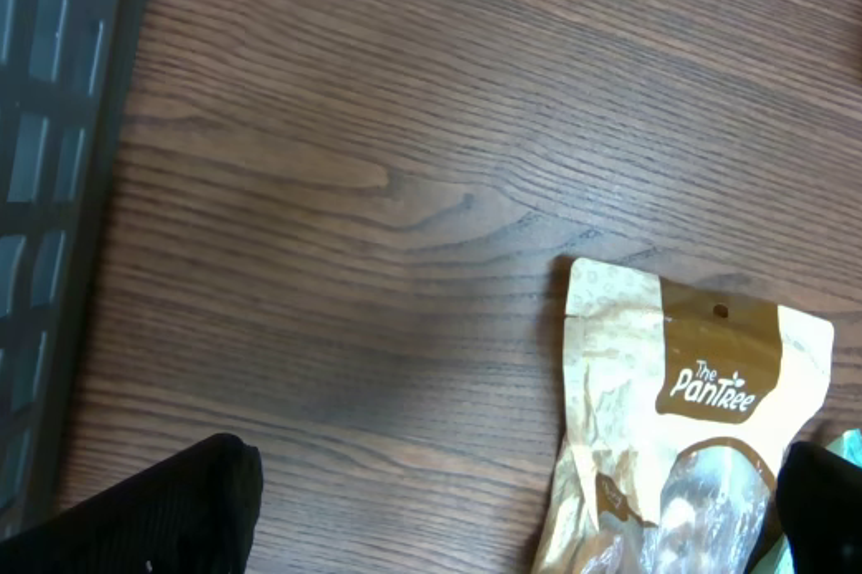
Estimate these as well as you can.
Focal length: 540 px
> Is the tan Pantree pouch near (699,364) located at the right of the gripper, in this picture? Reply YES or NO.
YES.
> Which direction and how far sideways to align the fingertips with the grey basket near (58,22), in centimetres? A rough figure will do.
Left by 13cm.
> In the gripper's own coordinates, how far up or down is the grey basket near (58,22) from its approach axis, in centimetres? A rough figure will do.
Up by 7cm.
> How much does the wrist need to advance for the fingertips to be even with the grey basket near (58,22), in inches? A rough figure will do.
Roughly 4in.
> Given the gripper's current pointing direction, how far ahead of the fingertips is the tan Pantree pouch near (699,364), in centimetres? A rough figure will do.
Roughly 12cm.
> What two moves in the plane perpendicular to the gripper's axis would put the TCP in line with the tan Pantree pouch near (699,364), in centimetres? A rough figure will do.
Right by 8cm, down by 7cm.
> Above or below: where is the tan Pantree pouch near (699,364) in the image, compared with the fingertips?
Above.
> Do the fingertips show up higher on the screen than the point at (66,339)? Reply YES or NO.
NO.
